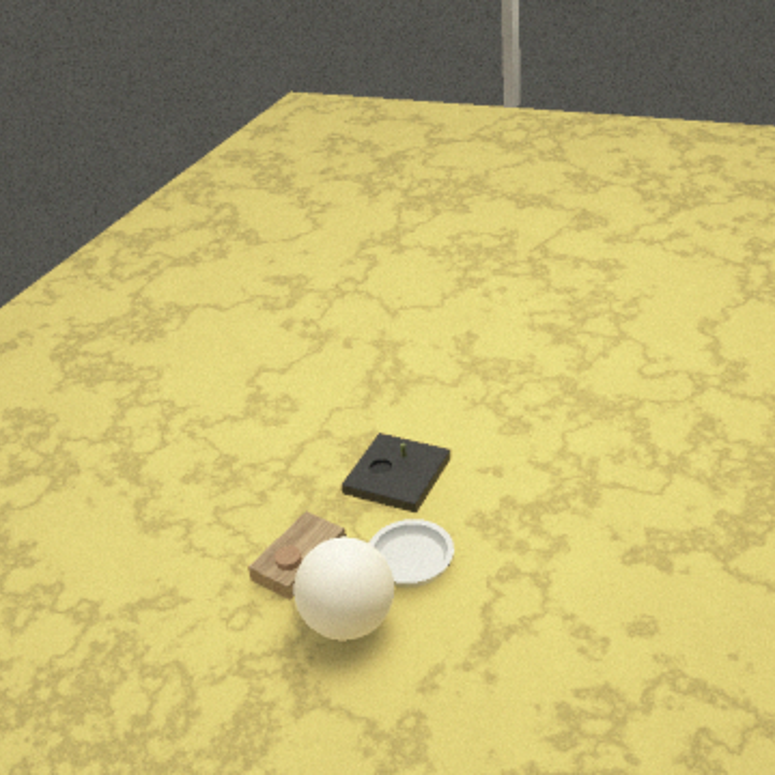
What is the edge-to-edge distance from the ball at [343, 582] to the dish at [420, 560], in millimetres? 11
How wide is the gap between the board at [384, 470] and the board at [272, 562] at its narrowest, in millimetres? 40
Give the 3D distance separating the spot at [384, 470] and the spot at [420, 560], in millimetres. 102
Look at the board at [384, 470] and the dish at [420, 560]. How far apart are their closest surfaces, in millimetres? 17
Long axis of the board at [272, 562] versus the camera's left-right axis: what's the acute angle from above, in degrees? 55
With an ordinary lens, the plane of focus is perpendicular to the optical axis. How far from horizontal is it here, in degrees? 54
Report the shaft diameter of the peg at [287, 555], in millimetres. 19
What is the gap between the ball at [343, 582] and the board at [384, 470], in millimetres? 82
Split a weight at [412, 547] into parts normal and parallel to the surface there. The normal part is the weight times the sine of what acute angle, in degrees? 90
